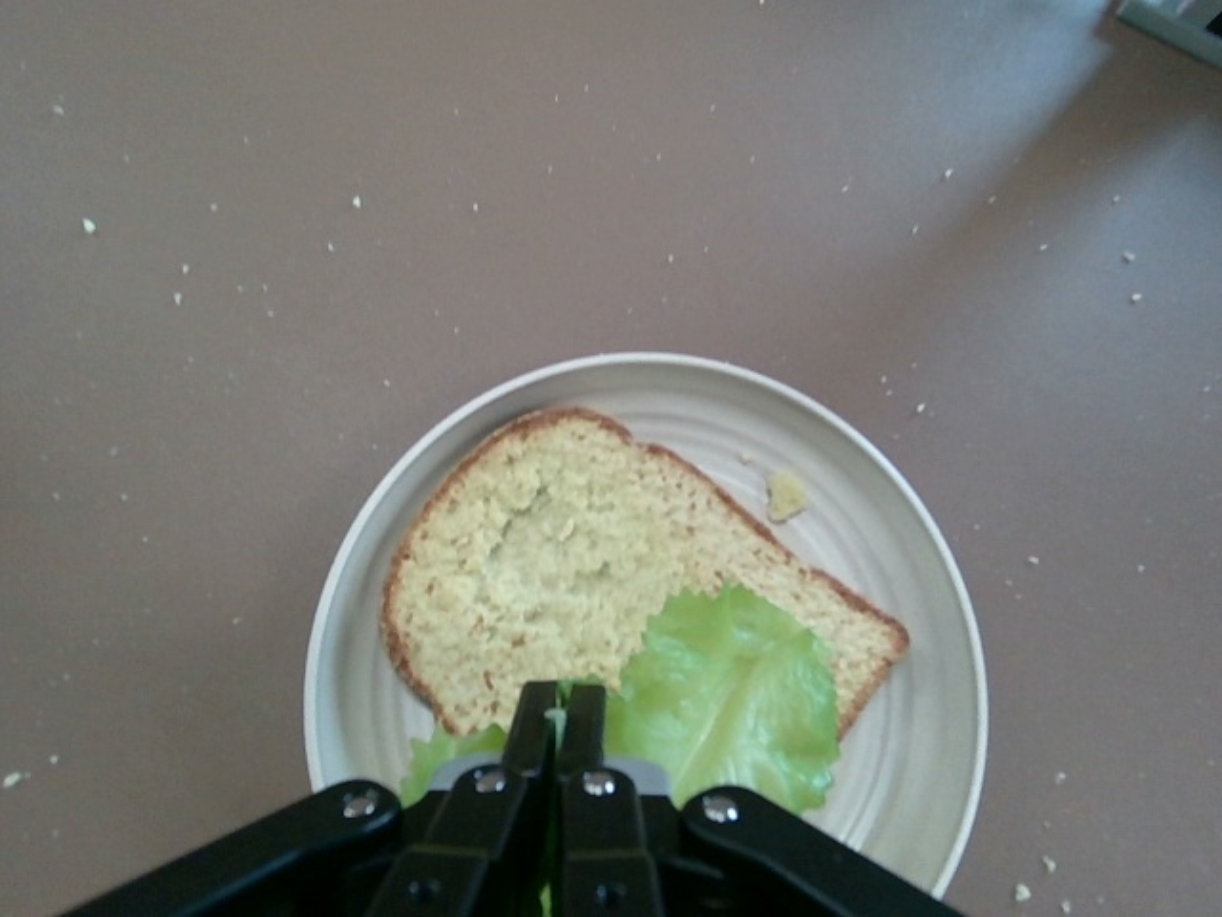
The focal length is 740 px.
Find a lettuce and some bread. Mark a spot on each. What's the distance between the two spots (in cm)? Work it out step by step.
Lettuce: pixel (736, 690), depth ≈ 18.0 cm
Bread: pixel (556, 575), depth ≈ 22.5 cm
Difference across the image ≈ 5.2 cm
Depth difference = 22.5 − 18.0 = 4.5 cm
Total distance = √(difference across the image² + depth difference²) = √(5.2² + 4.5²) = 6.9 cm
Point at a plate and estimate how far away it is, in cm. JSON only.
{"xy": [917, 575], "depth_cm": 24.4}
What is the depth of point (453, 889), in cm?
8.7
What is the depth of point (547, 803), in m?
0.13
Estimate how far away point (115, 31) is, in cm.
29.2
